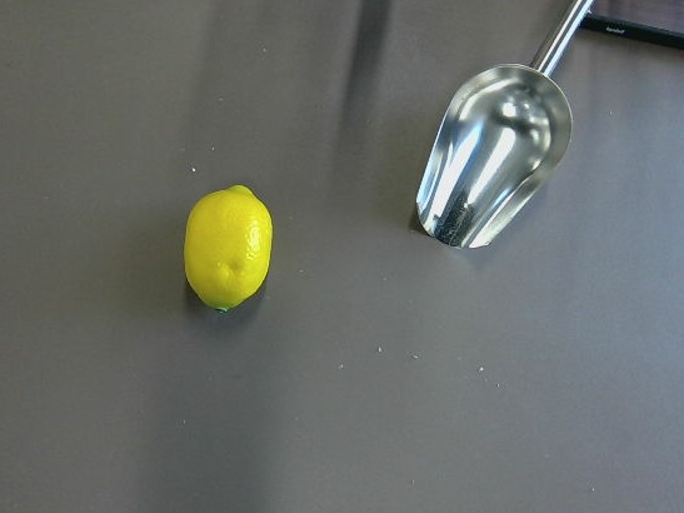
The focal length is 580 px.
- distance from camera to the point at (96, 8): 48.9 cm
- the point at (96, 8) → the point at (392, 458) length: 44.2 cm
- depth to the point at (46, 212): 46.2 cm
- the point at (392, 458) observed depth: 44.4 cm
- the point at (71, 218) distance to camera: 46.2 cm
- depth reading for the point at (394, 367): 45.4 cm
